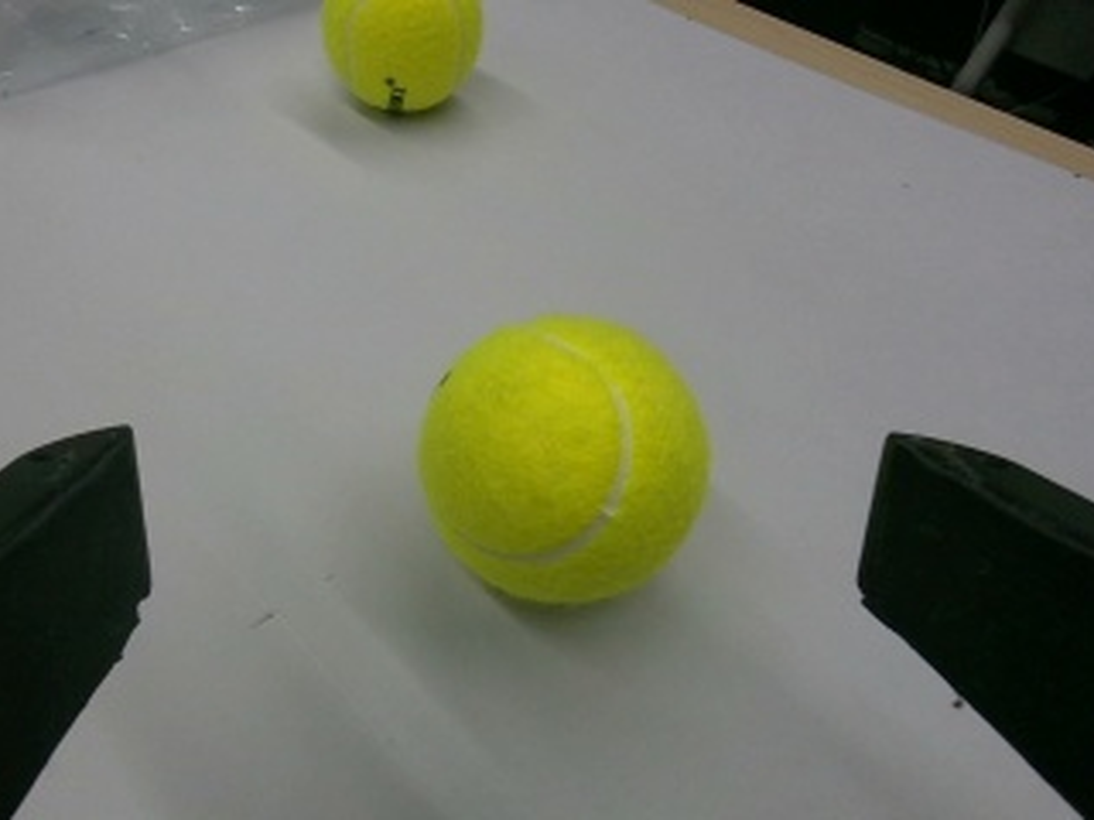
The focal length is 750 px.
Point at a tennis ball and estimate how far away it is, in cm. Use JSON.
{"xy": [565, 435], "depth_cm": 14.3}
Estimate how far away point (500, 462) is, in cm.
14.6
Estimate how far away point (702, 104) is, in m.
0.351
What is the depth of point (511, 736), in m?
0.168
